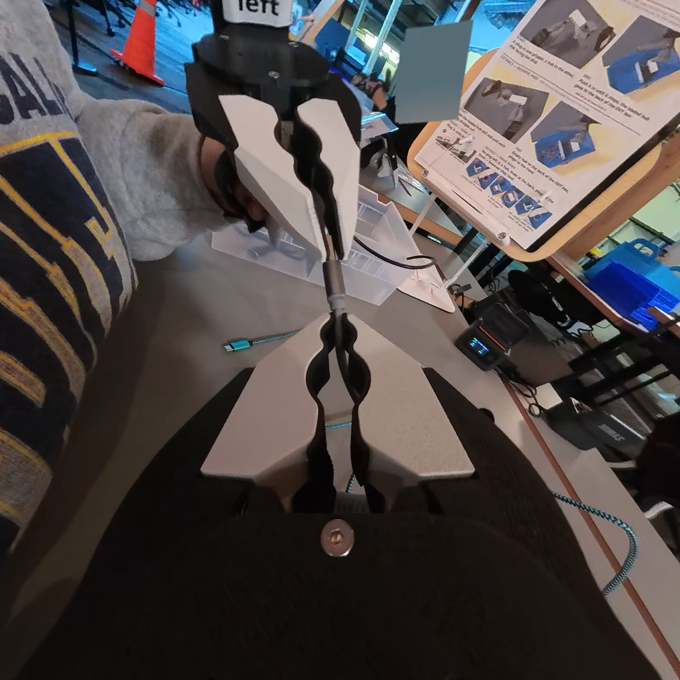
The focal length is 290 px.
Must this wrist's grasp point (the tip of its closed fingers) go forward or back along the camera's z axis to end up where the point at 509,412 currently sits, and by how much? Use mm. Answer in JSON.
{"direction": "forward", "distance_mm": 301}

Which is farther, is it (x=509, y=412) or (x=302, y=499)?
(x=509, y=412)

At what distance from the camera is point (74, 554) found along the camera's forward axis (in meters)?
0.15

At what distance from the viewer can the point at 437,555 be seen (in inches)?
1.88

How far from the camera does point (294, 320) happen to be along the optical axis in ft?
1.17

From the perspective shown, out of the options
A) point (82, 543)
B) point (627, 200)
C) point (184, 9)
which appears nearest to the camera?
point (82, 543)

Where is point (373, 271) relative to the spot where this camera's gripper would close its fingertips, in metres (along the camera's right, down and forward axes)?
(0.049, -0.087, 0.263)

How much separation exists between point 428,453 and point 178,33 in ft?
19.61

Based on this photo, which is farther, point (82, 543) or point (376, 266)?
point (376, 266)

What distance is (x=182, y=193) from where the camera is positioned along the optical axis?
240 millimetres

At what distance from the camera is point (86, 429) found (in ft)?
0.63

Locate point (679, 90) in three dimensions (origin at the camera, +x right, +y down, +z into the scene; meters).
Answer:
(0.463, -0.341, 0.390)

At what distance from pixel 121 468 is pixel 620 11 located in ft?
2.68

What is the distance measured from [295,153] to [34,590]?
0.873 ft

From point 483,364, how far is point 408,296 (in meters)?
0.18

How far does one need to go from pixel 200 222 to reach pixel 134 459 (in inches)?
7.86

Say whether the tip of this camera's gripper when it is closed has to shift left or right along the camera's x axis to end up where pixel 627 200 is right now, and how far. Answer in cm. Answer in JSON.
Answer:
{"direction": "right", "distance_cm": 221.1}

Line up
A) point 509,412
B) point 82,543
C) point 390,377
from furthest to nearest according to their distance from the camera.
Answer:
1. point 509,412
2. point 82,543
3. point 390,377

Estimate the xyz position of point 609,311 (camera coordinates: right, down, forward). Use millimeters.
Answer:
(1305, -136, 1383)

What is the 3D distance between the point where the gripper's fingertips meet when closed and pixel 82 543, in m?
0.19

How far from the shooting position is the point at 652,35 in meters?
0.40

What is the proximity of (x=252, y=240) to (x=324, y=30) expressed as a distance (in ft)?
19.56

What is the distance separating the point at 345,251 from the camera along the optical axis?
0.12m

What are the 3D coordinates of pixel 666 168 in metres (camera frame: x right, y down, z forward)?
(2.315, -1.219, 2.022)

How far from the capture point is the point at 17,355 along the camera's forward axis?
109 millimetres

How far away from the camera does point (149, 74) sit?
259.8cm

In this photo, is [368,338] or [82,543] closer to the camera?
[368,338]
